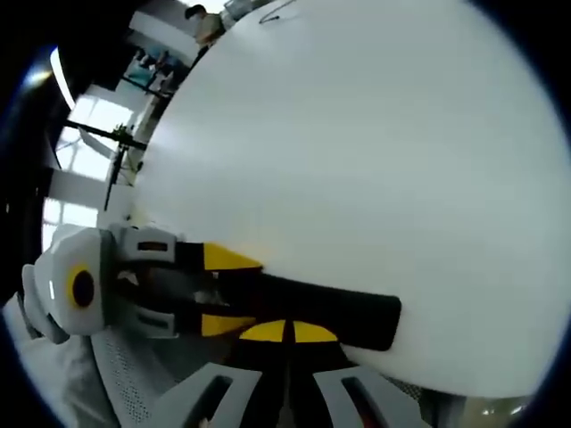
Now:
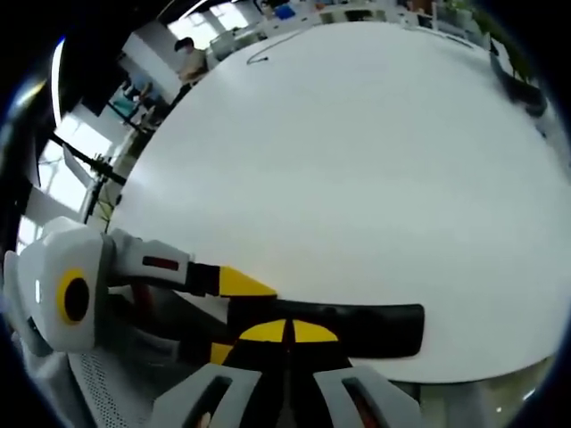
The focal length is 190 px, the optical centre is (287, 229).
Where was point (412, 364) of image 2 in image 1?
[385, 358]
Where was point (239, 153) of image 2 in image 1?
[246, 117]
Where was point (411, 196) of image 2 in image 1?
[418, 174]
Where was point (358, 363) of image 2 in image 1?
hidden
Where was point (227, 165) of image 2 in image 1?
[234, 130]
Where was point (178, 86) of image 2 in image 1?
[196, 49]
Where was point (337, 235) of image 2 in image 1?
[329, 208]
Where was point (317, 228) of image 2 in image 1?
[310, 199]
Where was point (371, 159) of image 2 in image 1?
[378, 126]
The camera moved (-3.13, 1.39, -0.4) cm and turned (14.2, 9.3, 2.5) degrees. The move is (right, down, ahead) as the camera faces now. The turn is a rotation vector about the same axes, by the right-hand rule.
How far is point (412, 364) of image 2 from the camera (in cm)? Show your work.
Match in image 1: (385, 358)
Lens distortion: too large to triangulate
Estimated depth ≈ 8.8 cm
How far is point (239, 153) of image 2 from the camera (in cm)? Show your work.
Match in image 1: (246, 117)
Lens distortion: too large to triangulate
Estimated depth ≈ 23.8 cm
